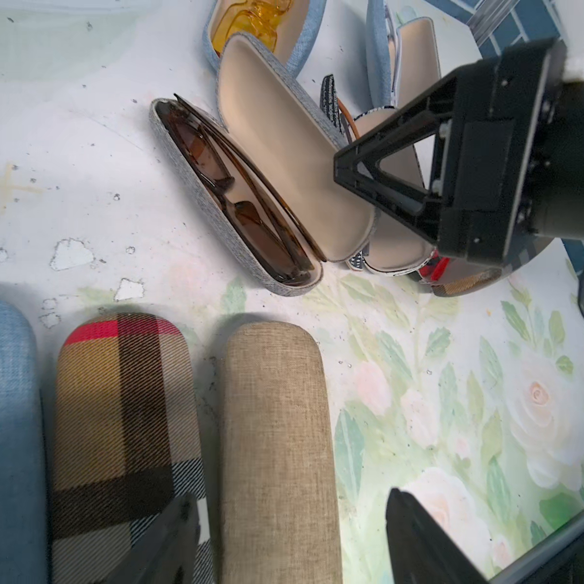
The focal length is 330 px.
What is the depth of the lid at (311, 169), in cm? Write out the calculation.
True size ≈ 15.4 cm
Edge pixels: (222, 56), (367, 239)
Size in the image = √((367 - 222)² + (239 - 56)²) = 233 px
Distance from the camera = focal length × true size / size in the image = 330 × 15.4 / 233 = 21.8 cm
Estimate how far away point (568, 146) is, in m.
0.11
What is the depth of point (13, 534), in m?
0.12
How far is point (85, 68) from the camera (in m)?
0.22
